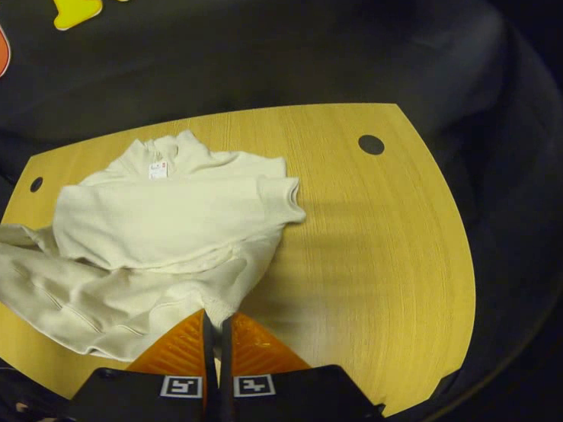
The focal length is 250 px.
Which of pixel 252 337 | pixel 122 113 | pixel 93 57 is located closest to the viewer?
pixel 252 337

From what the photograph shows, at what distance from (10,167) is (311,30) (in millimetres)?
1148

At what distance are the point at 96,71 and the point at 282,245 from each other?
0.56m

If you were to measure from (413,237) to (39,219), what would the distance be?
2.661 ft

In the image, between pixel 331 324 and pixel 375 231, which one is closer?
pixel 331 324

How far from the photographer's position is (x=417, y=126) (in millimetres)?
590

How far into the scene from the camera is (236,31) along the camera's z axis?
332 millimetres

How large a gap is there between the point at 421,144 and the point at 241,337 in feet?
1.88

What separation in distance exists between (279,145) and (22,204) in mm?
738

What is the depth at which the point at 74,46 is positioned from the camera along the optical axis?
238mm

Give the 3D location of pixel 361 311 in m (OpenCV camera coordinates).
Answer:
(0.129, 0.166, 0.325)

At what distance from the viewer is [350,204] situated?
41.2cm

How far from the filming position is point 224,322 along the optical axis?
12.6cm

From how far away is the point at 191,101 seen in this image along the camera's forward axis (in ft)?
1.58

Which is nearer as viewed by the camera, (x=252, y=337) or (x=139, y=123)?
(x=252, y=337)

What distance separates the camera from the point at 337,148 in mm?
474

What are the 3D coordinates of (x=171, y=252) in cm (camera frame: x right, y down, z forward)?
(-17.0, 7.7, 35.0)

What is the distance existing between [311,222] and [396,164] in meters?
0.23

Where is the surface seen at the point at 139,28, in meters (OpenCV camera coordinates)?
(-0.229, -0.388, 0.268)

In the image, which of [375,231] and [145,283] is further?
[375,231]

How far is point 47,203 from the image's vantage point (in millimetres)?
396

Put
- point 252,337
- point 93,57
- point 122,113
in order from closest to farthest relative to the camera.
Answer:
point 252,337
point 93,57
point 122,113

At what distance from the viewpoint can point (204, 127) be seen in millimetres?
507
